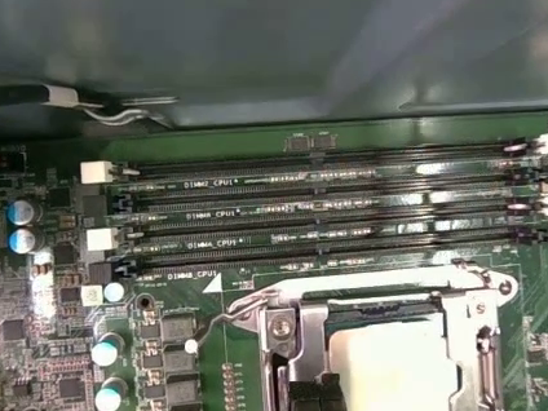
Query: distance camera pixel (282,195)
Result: The depth is 17 centimeters.
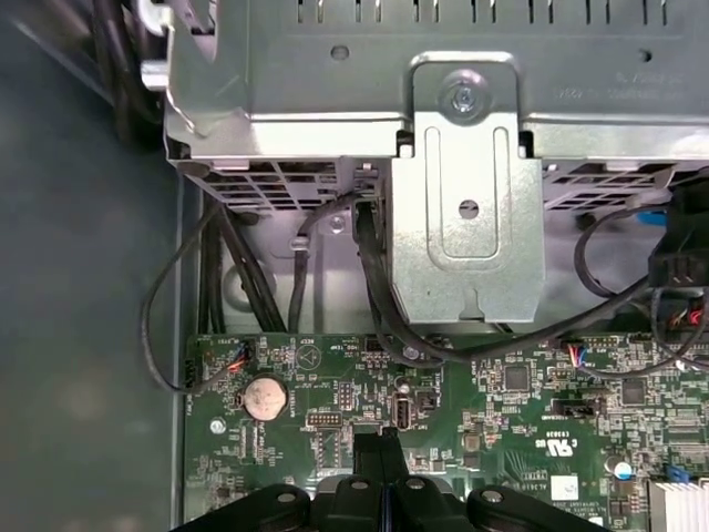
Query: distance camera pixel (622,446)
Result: The depth is 21 centimeters.
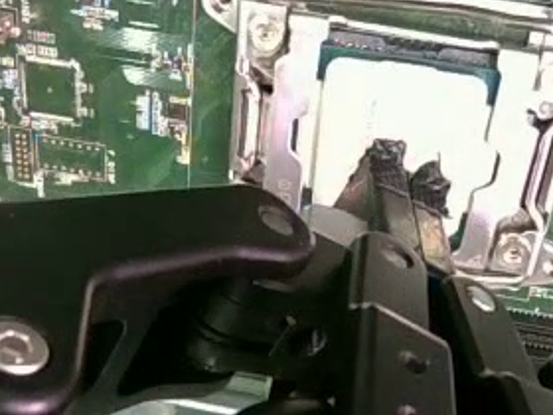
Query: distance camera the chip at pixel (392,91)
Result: The depth is 19 centimeters.
